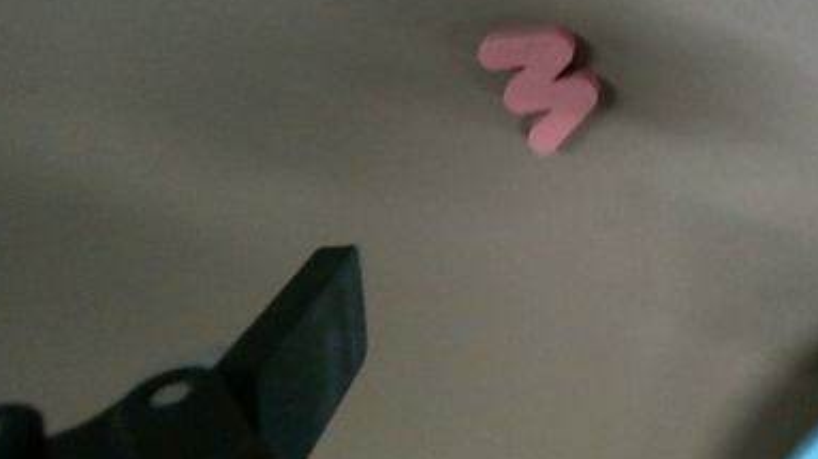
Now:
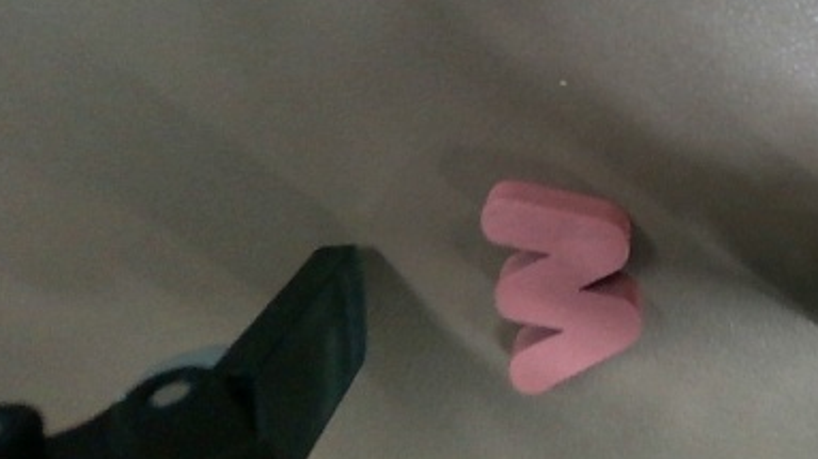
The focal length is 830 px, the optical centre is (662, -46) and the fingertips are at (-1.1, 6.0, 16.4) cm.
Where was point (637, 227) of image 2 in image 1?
[580, 36]
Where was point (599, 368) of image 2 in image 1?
[579, 129]
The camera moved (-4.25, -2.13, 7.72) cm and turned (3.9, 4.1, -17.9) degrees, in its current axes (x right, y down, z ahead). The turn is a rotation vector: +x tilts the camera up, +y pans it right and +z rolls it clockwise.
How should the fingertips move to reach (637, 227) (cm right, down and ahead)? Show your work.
In image 1: (580, 36)
Lens distortion: small
With the camera's turn undone = (580, 36) rotated by (-3.9, -4.1, 17.9) degrees = (489, 55)
Parallax in y = 55 - 227 = -172 px
Pixels from centre = 55 - (-46) = 101 px
Depth = (focal length * move down - pixels from centre * move ahead) / parallax = (830 * (-2.13) - 101 * 7.72) / (-172) = (-1767.9 - 779.72) / (-172) = -2547.62 / (-172) = 14.8 cm
Right of the camera = (x - centre x) * depth / focal length = (637 - 662) * 14.8 / 830 = -0.4 cm
Down from the camera = (y - centre y) * depth / focal length = (227 - (-46)) * 14.8 / 830 = 4.9 cm
From the fingertips = (right, down, depth) - fingertips = (-0.4, 4.9, 14.8) - (-1.1, 6.0, 16.4) = (0.7, -1.1, -1.6) cm
Between the fingers? maybe
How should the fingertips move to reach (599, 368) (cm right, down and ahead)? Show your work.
In image 1: (579, 129)
Lens distortion: small
With the camera's turn undone = (579, 129) rotated by (-3.9, -4.1, 17.9) degrees = (457, 146)
Parallax in y = 146 - 368 = -222 px
Pixels from centre = 146 - (-46) = 192 px
Depth = (focal length * move down - pixels from centre * move ahead) / parallax = (830 * (-2.13) - 192 * 7.72) / (-222) = (-1767.9 - 1482.24) / (-222) = -3250.14 / (-222) = 14.6 cm
Right of the camera = (x - centre x) * depth / focal length = (599 - 662) * 14.6 / 830 = -1.1 cm
Down from the camera = (y - centre y) * depth / focal length = (368 - (-46)) * 14.6 / 830 = 7.3 cm
From the fingertips = (right, down, depth) - fingertips = (-1.1, 7.3, 14.6) - (-1.1, 6.0, 16.4) = (0.0, 1.3, -1.8) cm
Between the fingers? maybe
